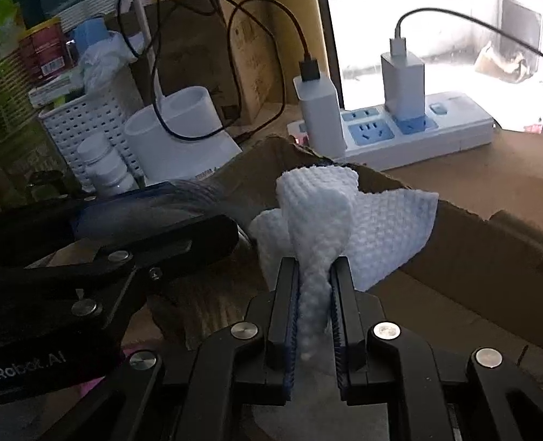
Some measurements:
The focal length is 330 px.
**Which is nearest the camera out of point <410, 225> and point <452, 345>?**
point <410, 225>

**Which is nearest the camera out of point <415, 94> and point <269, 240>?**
point <269, 240>

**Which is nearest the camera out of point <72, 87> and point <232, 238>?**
point <232, 238>

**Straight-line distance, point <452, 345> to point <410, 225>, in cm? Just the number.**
8.4

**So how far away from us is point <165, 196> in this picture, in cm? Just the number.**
15.8

